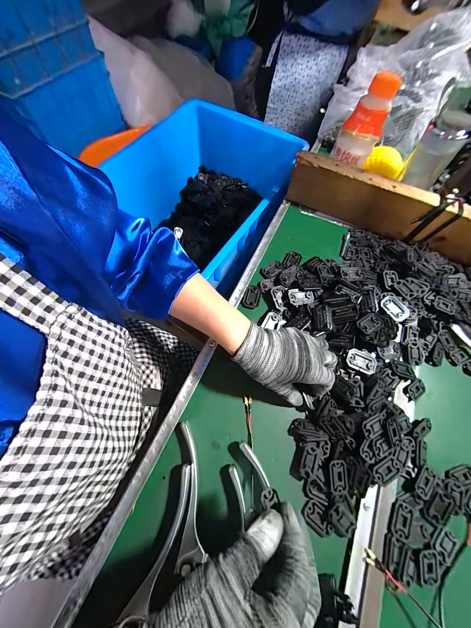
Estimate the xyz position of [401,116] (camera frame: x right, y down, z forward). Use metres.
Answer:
(0.387, -0.458, 0.520)

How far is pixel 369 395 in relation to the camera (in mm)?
301

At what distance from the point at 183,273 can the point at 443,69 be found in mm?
749

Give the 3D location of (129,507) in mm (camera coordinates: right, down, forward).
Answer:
(-124, 228, 263)

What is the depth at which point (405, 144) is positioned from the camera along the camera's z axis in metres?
0.573

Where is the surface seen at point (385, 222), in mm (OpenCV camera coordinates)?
(288, -177, 431)

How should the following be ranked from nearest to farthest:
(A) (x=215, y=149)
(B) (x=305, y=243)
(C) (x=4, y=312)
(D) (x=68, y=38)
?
(C) (x=4, y=312), (B) (x=305, y=243), (A) (x=215, y=149), (D) (x=68, y=38)

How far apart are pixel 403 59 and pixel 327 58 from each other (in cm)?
20.8

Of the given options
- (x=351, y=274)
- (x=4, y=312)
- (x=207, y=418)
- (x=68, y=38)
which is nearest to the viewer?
(x=4, y=312)

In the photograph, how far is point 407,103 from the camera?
514mm

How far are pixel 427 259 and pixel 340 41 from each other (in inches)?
26.74

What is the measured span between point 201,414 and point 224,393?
0.042 meters

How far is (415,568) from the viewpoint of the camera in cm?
25.7

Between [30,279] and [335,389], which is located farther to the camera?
[335,389]

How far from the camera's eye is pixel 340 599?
8.72 inches

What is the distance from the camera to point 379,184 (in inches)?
15.36

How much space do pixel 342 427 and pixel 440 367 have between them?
0.213 meters

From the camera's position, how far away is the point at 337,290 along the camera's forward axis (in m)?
0.363

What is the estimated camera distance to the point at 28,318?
153 mm

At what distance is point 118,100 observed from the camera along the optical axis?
1244 mm

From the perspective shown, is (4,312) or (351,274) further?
(351,274)

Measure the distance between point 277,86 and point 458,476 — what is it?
99.3cm

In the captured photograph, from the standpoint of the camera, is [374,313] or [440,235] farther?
[440,235]
